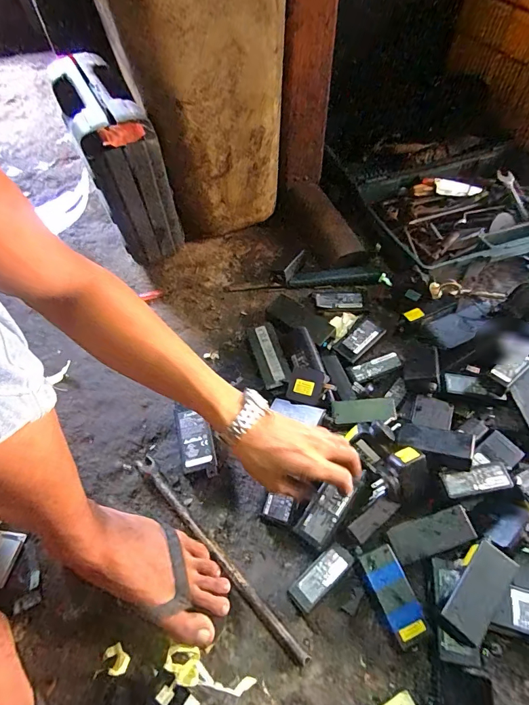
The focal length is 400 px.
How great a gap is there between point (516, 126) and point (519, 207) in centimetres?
24.7

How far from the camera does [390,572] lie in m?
0.473

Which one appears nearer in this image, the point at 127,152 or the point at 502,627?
the point at 502,627

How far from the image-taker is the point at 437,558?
0.478 meters

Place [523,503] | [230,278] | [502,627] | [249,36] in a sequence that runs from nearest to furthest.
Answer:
[502,627] < [523,503] < [249,36] < [230,278]

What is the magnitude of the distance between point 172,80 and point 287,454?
56.5 centimetres

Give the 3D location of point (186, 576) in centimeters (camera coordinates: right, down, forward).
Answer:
(-9.3, 26.9, 47.2)

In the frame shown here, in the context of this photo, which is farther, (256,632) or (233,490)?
(233,490)

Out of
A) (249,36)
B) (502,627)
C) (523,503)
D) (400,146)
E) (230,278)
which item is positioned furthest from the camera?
(400,146)

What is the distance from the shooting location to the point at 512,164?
2.722 ft

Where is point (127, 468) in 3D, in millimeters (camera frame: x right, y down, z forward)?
(-205, 174, 594)

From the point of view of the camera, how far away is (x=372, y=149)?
0.926 m

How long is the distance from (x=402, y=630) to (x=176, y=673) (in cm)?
25.8

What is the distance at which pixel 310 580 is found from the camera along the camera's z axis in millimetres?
472

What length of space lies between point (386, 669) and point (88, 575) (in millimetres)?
357

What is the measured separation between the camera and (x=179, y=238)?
75.5 cm

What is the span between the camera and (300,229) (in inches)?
33.29

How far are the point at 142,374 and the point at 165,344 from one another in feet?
0.135

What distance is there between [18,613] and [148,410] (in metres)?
0.296

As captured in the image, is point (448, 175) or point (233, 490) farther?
point (448, 175)

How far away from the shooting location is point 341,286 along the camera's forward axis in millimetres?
756

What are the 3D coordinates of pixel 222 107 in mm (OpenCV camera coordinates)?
(-66, -394, 641)

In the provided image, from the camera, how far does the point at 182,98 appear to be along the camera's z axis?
613 millimetres
